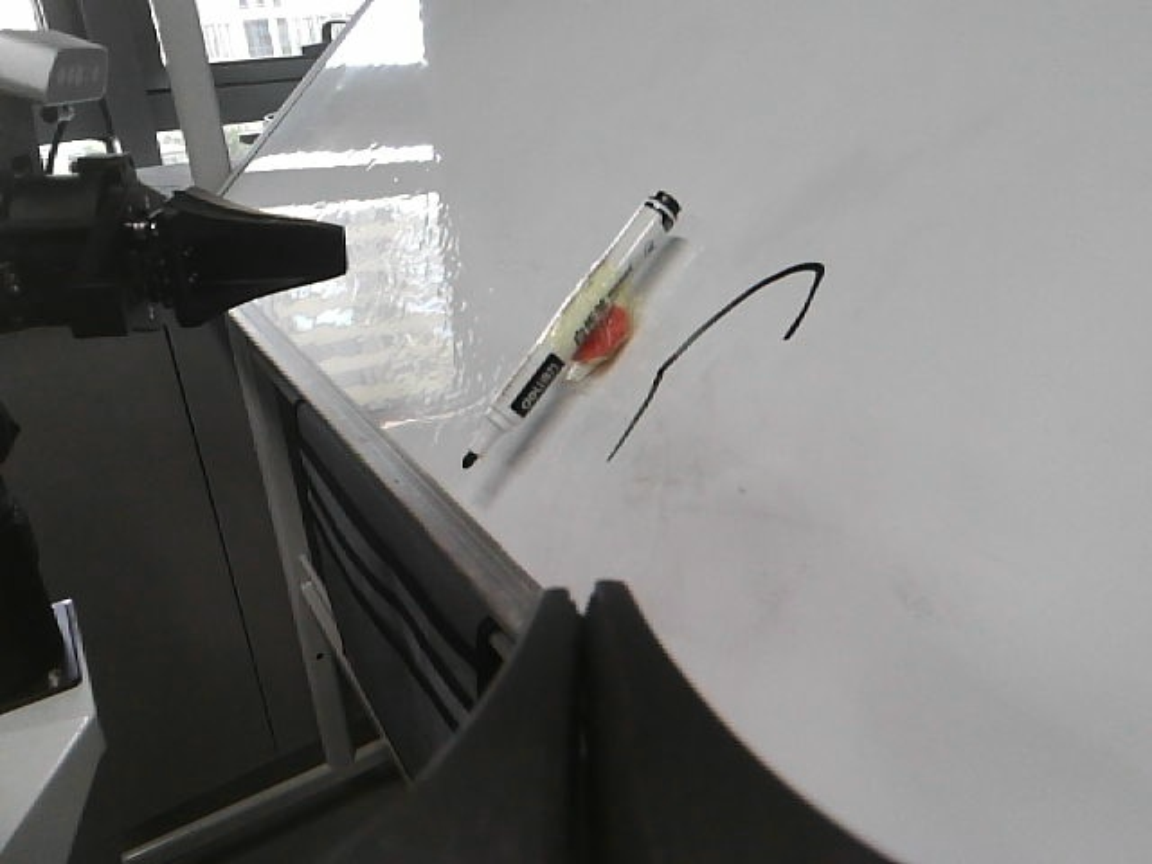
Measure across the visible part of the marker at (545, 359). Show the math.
True span ≈ 14.1 cm
Opposite edges: (463, 462), (674, 198)
Span in pixels = √((674 − 463)² + (462 − 198)²) = 338 px
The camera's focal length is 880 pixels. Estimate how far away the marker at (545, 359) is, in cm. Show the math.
Distance from the camera = focal length × true span / span in pixels = 880 × 14.1 / 338 = 36.7 cm
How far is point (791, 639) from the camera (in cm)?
25.4
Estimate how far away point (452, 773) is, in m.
0.071
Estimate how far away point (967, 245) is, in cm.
27.8
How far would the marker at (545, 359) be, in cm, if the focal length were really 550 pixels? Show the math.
Distance from the camera = focal length × true span / span in pixels = 550 × 14.1 / 338 = 22.9 cm
